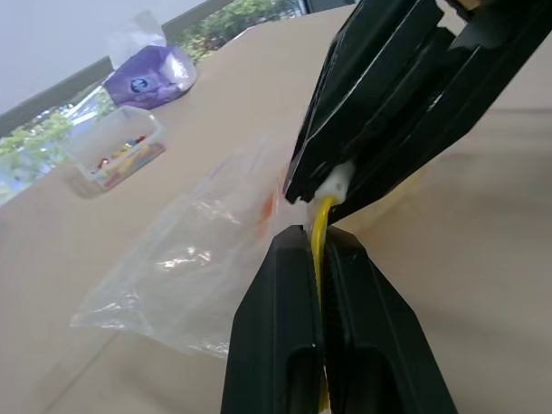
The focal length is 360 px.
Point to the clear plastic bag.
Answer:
(189,269)

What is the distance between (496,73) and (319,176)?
4.4cm

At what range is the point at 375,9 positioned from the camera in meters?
0.074

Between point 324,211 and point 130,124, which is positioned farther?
point 130,124

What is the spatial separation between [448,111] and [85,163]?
1.421 ft

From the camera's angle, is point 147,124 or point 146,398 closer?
point 146,398

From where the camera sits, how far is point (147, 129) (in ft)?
1.406

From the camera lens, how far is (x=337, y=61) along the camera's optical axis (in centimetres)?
7.7

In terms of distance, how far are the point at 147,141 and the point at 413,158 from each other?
34.8cm

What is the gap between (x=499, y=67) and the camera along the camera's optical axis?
76 millimetres

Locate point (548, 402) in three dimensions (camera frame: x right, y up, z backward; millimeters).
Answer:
(81, -59, -106)

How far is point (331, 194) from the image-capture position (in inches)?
3.37

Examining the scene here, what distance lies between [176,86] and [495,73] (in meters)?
0.491

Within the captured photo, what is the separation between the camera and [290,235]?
7.9cm

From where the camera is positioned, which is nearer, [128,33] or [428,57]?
[428,57]

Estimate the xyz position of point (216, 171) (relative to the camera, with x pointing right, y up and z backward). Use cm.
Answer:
(-4.3, 2.6, -25.8)

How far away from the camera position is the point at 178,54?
19.54 inches

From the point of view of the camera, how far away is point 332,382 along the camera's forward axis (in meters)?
0.067
